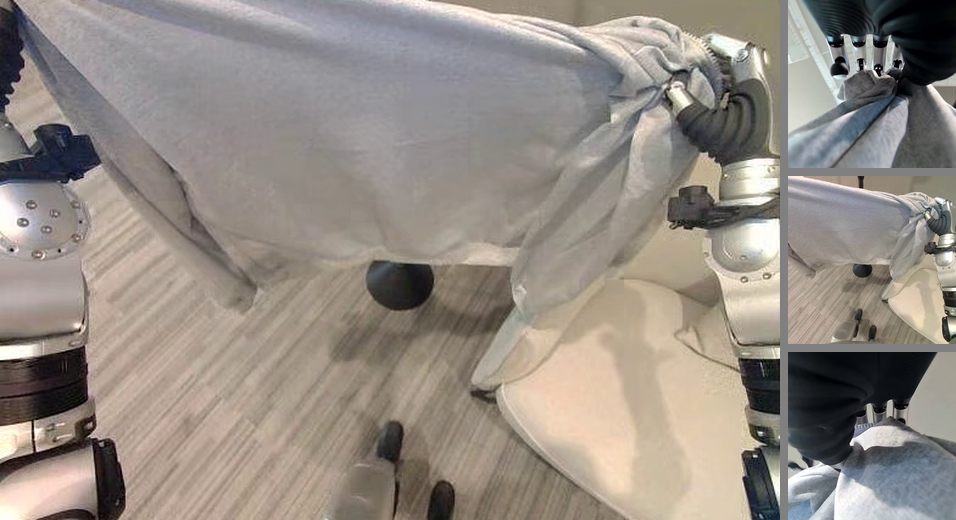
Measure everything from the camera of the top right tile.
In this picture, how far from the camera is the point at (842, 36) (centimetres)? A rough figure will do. About 10 centimetres.
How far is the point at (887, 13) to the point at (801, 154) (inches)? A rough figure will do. It comes to 3 inches.
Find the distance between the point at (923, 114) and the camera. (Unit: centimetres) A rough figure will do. About 7 centimetres.
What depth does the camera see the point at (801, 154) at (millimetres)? The camera is 50 millimetres from the point at (801, 154).
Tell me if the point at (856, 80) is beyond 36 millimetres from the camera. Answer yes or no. yes
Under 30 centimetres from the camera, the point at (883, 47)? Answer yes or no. yes
